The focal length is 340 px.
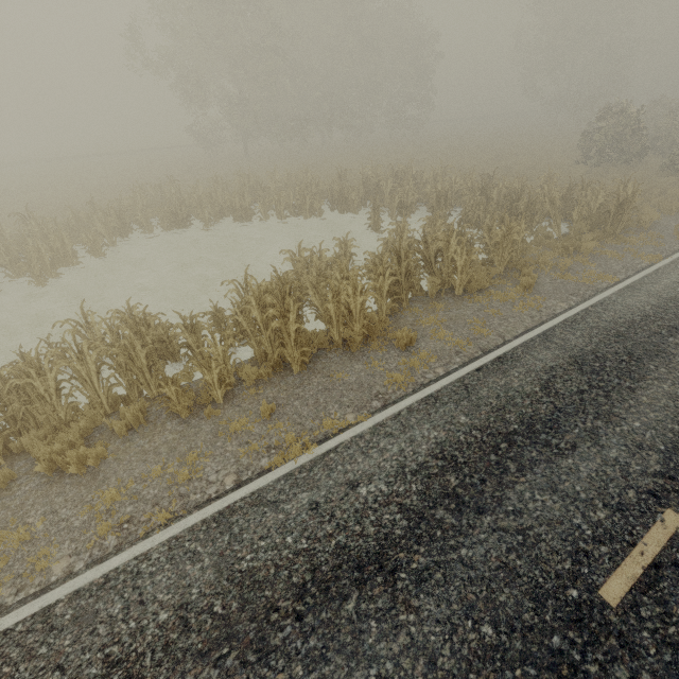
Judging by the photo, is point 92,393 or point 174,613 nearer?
point 174,613

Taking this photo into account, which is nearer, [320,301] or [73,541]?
[73,541]

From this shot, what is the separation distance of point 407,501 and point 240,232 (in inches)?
653

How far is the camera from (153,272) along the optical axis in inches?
576

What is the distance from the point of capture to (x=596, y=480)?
4.96 meters

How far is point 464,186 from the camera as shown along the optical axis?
16.4m

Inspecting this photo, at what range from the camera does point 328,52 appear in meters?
30.5

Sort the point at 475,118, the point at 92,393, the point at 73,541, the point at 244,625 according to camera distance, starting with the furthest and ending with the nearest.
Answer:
the point at 475,118 > the point at 92,393 > the point at 73,541 > the point at 244,625

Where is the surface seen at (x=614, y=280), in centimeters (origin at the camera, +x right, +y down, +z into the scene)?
(812, -174, 1001)

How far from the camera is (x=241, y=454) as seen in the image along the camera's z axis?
595 cm

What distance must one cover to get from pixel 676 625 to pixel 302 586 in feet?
13.3

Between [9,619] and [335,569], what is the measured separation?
12.9 feet

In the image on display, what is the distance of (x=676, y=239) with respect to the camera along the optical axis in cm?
1251

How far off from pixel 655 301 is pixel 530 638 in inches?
361

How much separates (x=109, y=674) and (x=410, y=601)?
3.27 metres

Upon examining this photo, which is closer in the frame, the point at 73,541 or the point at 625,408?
the point at 73,541

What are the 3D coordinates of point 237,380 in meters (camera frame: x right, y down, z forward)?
(-2.27, 0.91, 7.54)

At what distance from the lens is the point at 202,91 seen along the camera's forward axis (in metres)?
26.9

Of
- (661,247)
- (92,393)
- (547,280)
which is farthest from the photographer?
(661,247)

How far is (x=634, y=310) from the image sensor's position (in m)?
8.61
